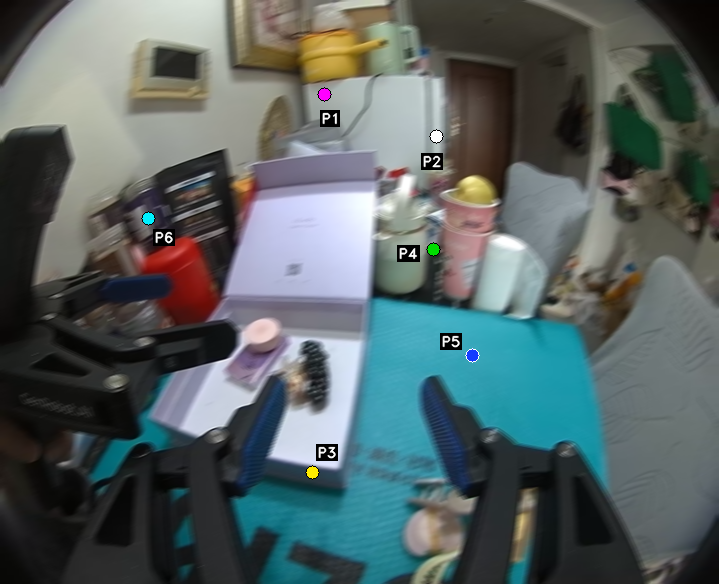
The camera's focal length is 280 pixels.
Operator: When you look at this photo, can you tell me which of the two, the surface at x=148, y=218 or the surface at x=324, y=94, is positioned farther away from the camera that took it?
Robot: the surface at x=324, y=94
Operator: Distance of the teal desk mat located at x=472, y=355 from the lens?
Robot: 34.3 centimeters
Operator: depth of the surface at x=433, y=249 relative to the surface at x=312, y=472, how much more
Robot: 38.4 centimeters
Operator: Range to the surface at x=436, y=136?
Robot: 82.1 centimeters
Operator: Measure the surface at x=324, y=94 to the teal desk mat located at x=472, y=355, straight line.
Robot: 99.6 centimeters
